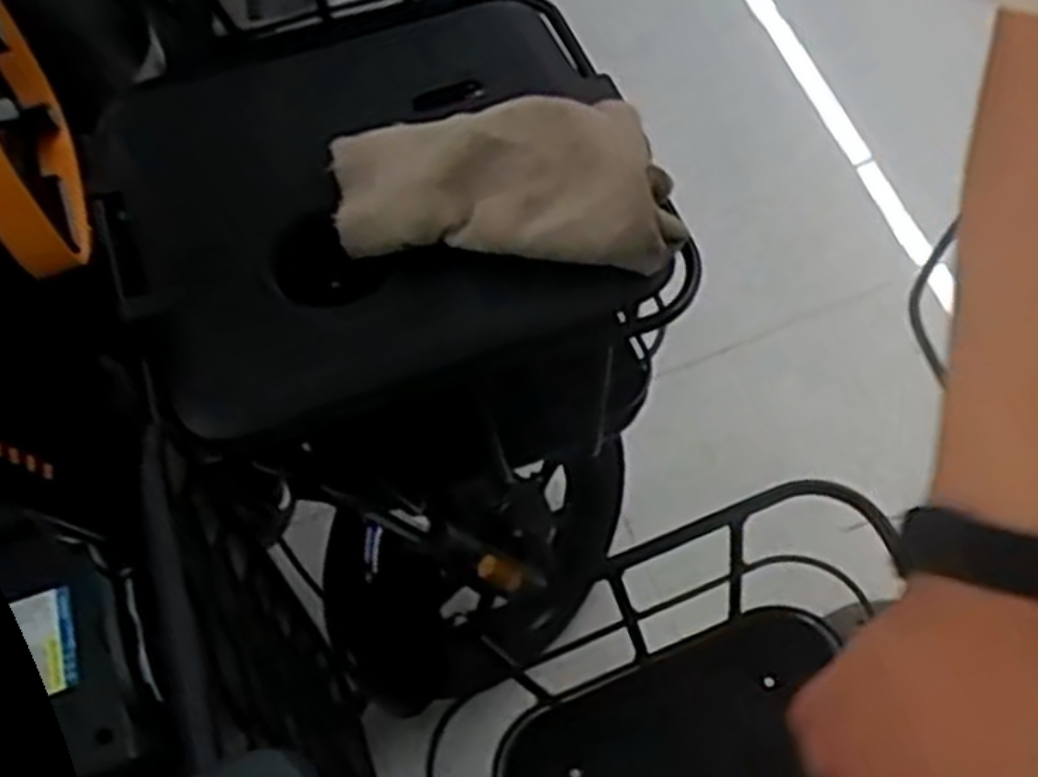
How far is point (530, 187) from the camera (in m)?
0.597
